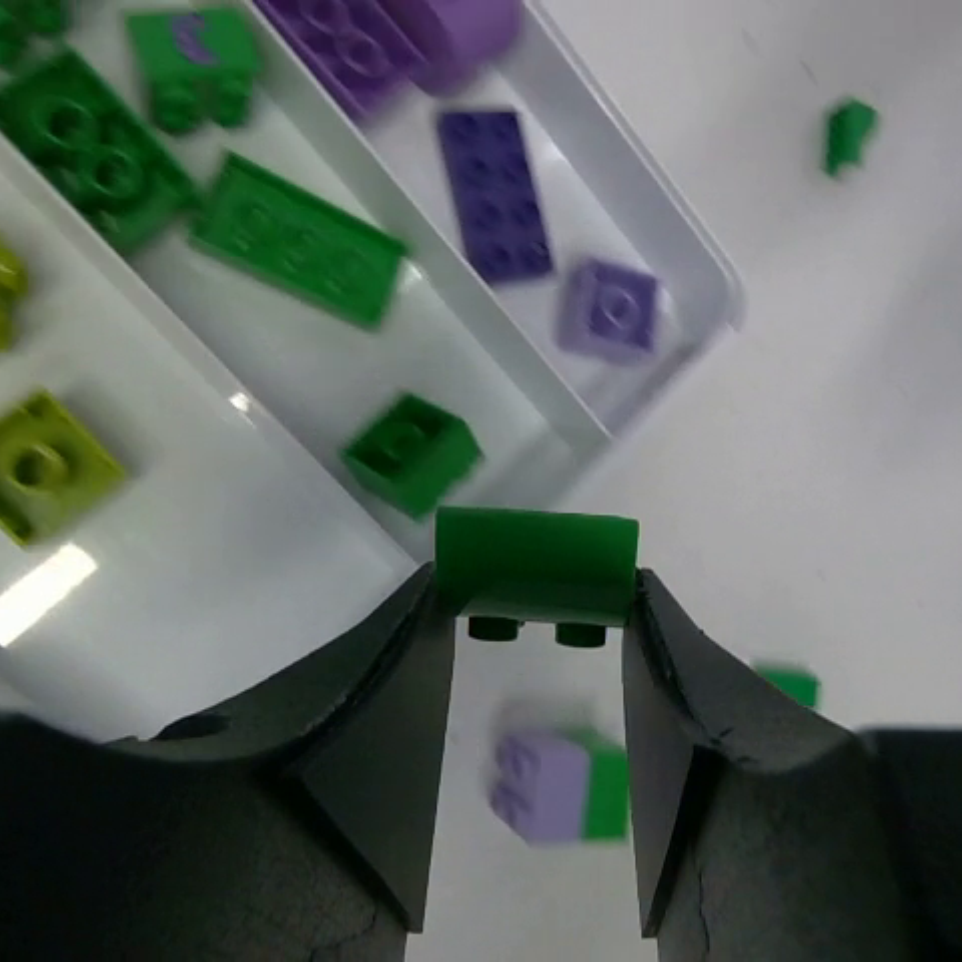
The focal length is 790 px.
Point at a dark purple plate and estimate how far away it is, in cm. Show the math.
Location: (498, 191)
Opposite edges: (474, 111), (516, 281)
Size in the image = √((516 − 474)² + (281 − 111)²) = 175 px
Actual size ≈ 6.2 cm
Distance from the camera = focal length × actual size ÷ size in the image = 790 × 6.2 ÷ 175 = 28.0 cm
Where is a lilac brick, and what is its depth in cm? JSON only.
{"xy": [612, 309], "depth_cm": 29.2}
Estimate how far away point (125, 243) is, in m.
0.225
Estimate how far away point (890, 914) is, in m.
0.033
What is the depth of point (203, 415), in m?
0.247
